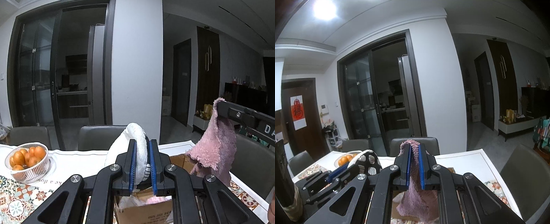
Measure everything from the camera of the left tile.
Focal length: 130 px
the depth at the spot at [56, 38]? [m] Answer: Along the camera's viewing axis, the spot at [56, 38] is 1.153 m out.
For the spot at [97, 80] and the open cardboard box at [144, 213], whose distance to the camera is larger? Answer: Of the spot at [97, 80] and the open cardboard box at [144, 213], the one farther from the camera is the spot at [97, 80].
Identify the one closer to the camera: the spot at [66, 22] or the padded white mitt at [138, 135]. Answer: For the spot at [66, 22] versus the padded white mitt at [138, 135], closer to the camera is the padded white mitt at [138, 135].
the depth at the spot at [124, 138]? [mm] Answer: The spot at [124, 138] is at a depth of 148 mm.
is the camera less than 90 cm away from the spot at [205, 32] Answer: no
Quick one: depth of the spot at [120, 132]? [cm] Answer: The camera is separated from the spot at [120, 132] by 70.3 cm.
